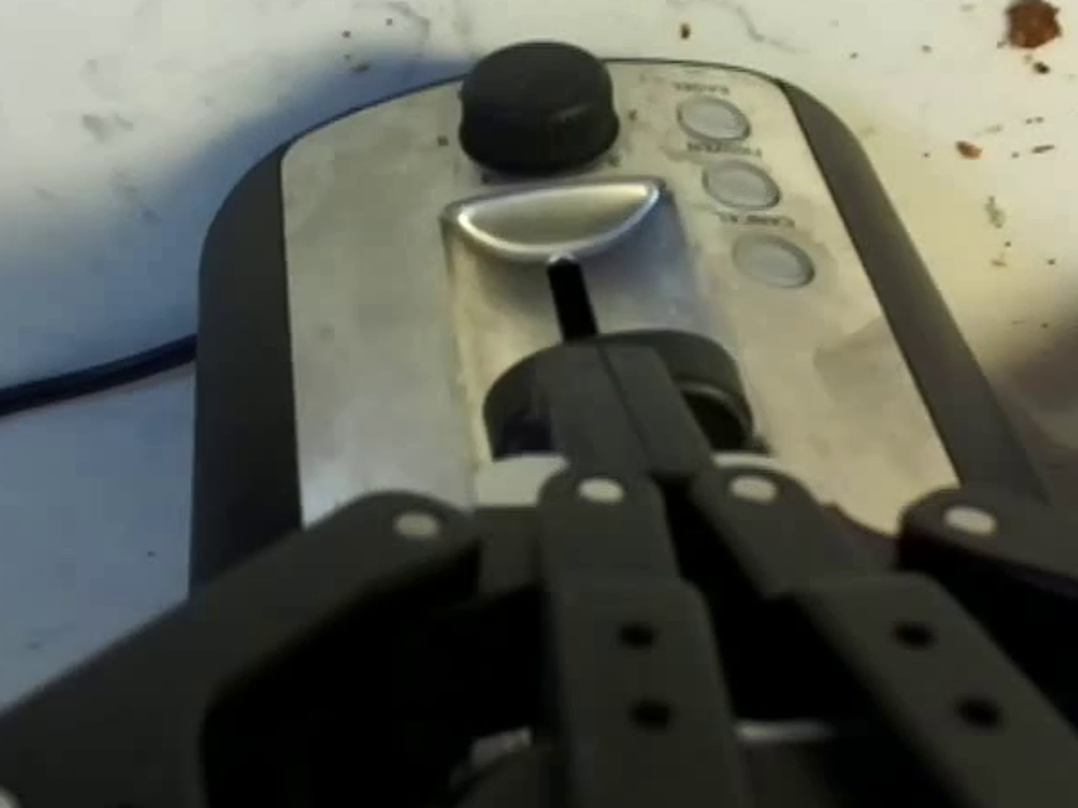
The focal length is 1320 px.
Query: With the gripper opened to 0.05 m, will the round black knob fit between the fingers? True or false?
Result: true
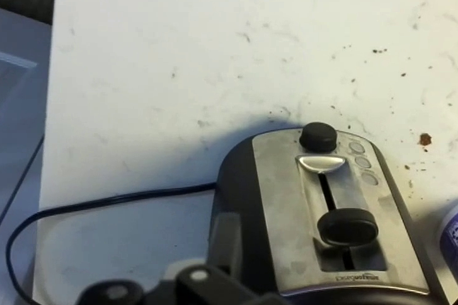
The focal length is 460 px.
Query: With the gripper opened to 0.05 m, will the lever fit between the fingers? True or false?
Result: true
